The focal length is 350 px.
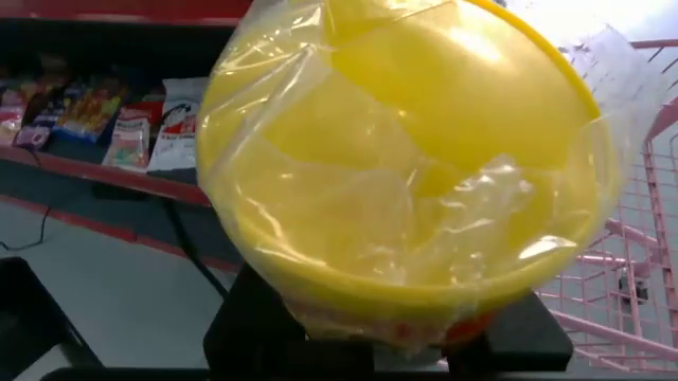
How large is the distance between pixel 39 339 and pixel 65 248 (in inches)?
37.68

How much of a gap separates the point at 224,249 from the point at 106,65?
23.58 inches

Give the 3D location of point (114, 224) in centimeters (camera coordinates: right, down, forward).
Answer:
(-75.4, 11.6, 118.1)

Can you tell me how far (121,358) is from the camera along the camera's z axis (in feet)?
3.447

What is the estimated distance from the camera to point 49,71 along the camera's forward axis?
100.9 centimetres

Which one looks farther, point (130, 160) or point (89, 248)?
point (89, 248)

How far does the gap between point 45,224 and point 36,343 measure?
109.8 centimetres

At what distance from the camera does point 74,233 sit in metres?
1.295

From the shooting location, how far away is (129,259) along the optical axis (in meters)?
1.191

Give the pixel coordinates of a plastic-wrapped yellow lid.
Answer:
[425, 148]

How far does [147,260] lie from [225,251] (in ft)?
1.088

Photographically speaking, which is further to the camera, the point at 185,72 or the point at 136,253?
the point at 136,253

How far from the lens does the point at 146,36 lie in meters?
0.807

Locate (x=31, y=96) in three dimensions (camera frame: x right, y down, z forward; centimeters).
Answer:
(-79.6, -24.5, 90.7)

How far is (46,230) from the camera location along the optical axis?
1330mm

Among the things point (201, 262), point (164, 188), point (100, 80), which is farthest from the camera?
point (201, 262)

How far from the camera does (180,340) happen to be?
1033 millimetres

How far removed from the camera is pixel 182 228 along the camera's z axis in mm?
1118
